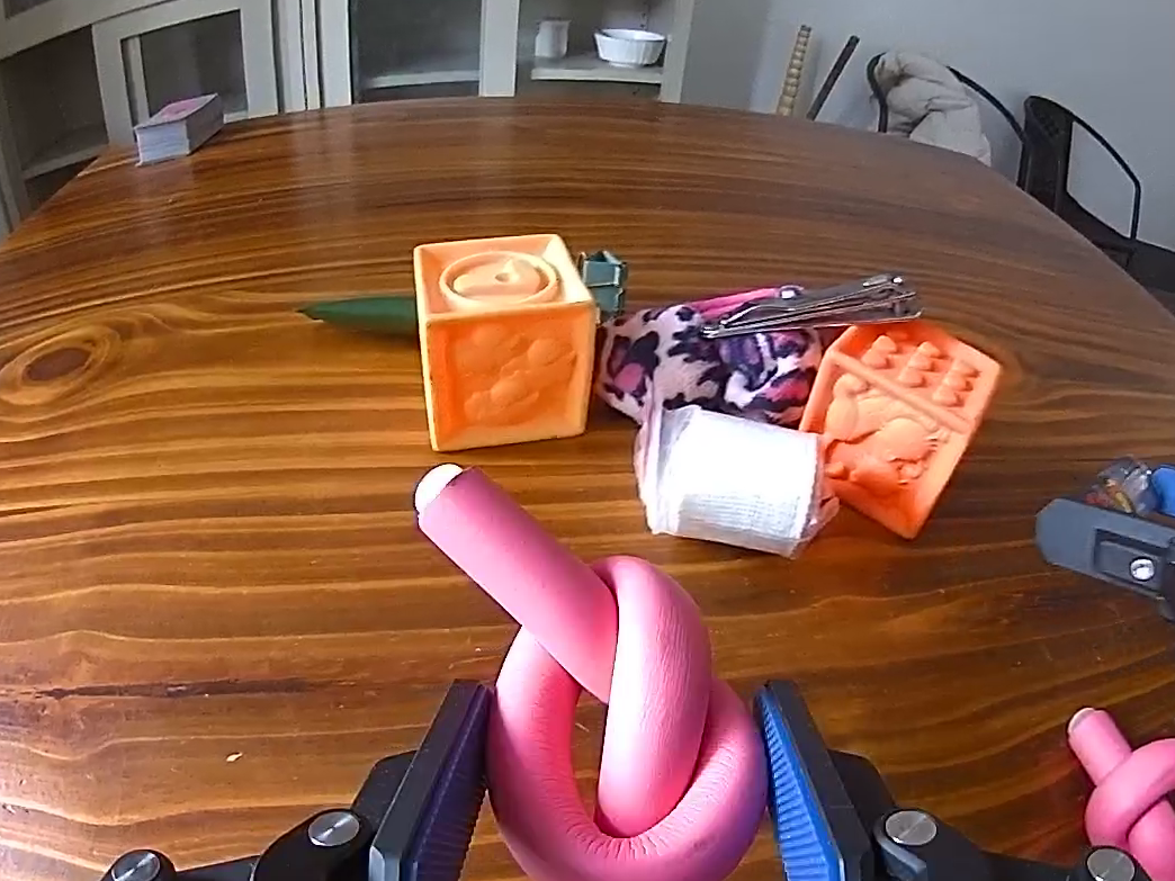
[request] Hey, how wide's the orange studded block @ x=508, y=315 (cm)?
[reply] Approximately 5.3 centimetres.
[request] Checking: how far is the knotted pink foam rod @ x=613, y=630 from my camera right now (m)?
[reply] Approximately 0.112 metres.
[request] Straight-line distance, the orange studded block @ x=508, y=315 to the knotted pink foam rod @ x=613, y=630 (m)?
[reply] Approximately 0.121 metres.
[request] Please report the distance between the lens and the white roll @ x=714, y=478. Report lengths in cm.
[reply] Approximately 18.7 centimetres.
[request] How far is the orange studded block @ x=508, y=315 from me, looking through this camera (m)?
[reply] Approximately 0.199 metres.
